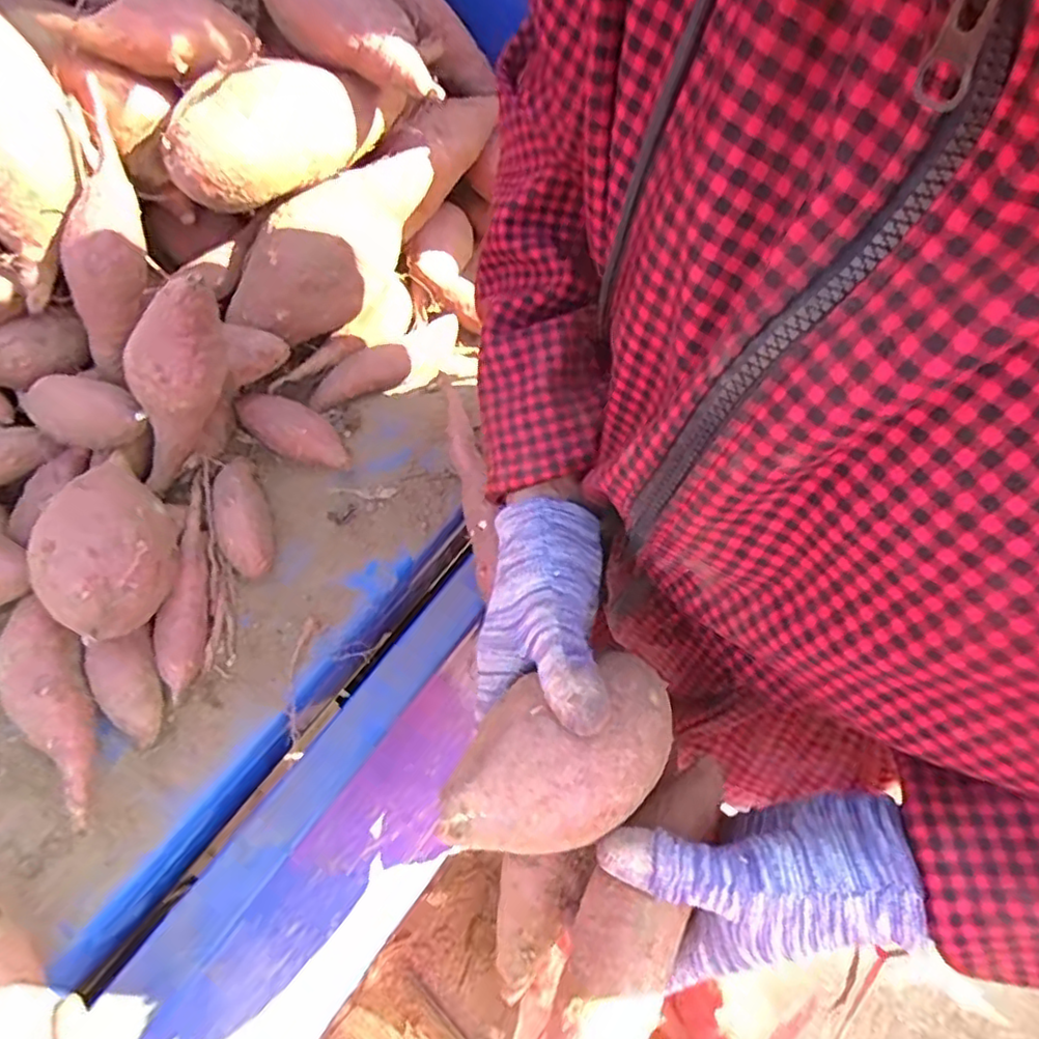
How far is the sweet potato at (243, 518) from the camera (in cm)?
48.5
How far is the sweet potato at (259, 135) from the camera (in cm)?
44.2
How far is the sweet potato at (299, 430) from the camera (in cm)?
52.0
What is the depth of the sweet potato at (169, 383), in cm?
43.7
